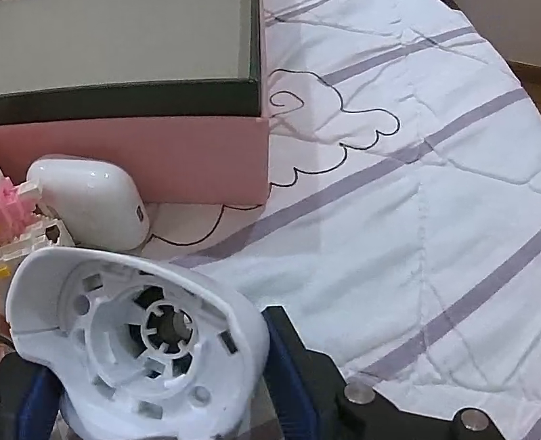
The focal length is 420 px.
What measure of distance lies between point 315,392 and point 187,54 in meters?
0.194

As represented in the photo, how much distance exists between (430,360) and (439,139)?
0.342 ft

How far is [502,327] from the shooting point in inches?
5.50

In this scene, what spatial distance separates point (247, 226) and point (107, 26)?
0.175m

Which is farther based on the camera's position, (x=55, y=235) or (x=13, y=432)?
(x=55, y=235)

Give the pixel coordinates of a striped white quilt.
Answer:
[443, 168]

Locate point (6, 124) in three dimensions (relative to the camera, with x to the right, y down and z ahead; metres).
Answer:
(-0.094, -0.036, 0.127)

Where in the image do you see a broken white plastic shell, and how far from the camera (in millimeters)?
(145, 338), 90 millimeters

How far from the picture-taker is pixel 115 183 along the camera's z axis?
0.129 m

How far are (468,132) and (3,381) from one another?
0.214m

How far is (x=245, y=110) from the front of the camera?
12.8 centimetres

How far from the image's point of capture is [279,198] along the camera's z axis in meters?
0.169

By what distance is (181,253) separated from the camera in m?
0.153

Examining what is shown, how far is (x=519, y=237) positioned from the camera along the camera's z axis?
0.161 m

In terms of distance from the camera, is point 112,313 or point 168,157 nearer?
point 112,313

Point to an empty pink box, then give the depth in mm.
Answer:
(105, 148), 138 mm

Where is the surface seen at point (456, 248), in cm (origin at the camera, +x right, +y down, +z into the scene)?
(7.6, 1.1, 15.7)

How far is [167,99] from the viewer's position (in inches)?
4.88

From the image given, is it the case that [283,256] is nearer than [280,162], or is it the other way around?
[283,256]

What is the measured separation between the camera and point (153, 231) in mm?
159
